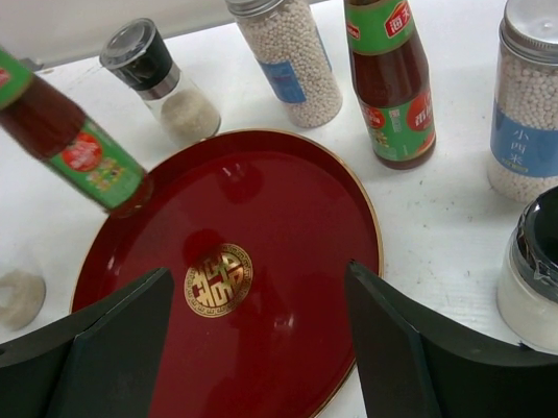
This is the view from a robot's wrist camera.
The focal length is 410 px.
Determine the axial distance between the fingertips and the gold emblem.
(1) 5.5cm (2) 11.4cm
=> 2
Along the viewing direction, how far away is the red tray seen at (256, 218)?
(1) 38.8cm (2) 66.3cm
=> 1
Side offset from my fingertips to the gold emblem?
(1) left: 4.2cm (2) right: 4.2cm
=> 1
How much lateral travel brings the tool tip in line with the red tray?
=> Left: 0.8cm
